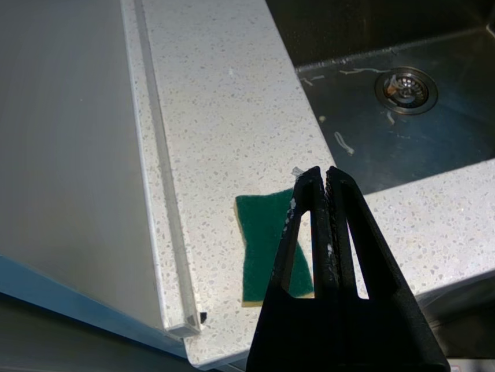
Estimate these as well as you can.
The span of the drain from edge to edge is 118 millimeters.
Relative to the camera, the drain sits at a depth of 723 millimeters.
